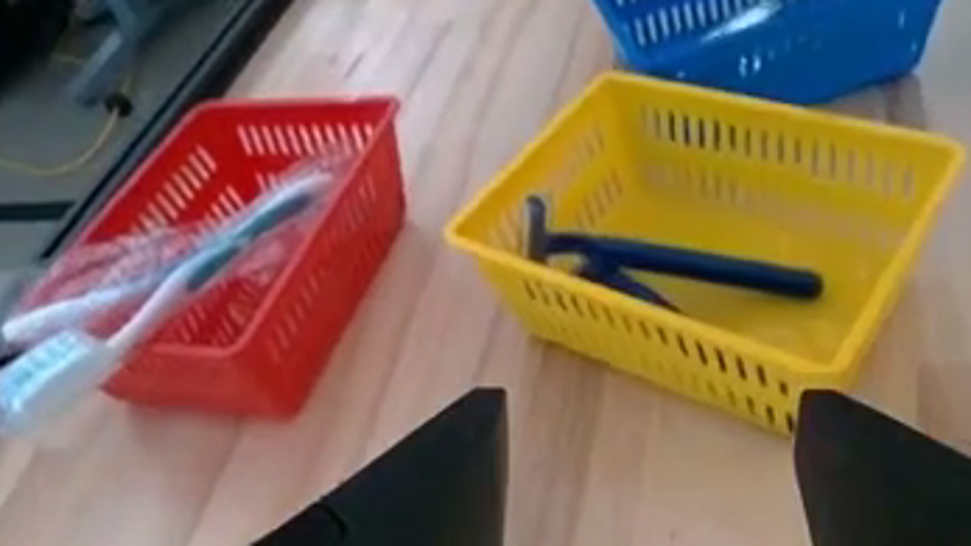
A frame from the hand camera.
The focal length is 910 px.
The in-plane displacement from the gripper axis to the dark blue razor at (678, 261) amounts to 3 cm to the right and 6 cm down.
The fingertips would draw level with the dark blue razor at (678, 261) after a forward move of 23 cm.
